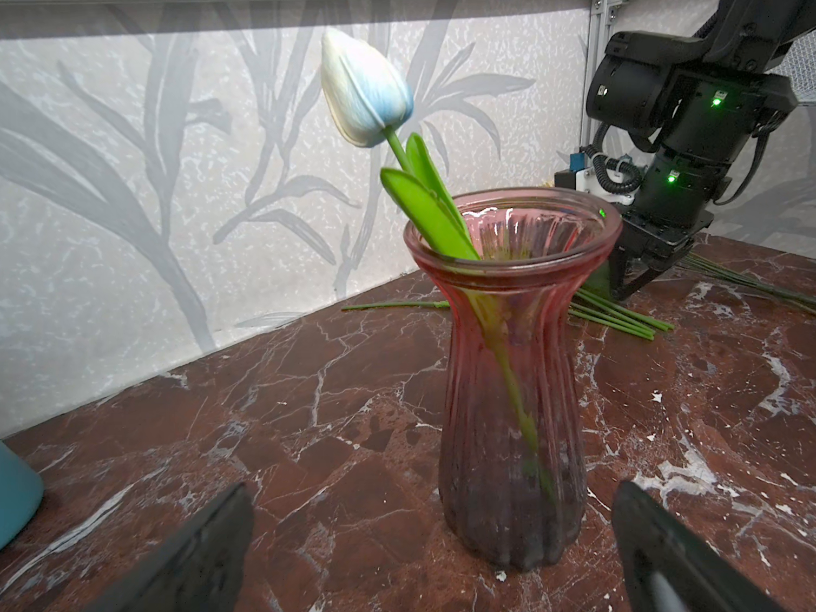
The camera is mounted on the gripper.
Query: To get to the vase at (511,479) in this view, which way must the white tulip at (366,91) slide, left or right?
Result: right
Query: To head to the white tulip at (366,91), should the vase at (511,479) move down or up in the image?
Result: up
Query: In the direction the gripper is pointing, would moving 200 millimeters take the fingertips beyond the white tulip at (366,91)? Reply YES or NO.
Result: YES
